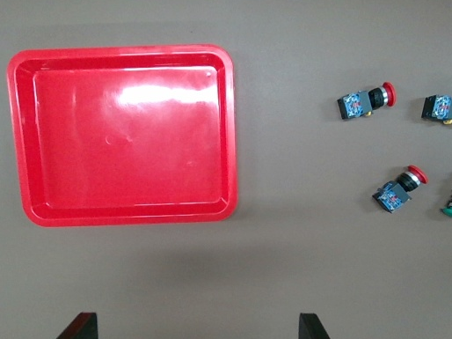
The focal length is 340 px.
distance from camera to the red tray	535 millimeters.
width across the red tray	330 millimeters.
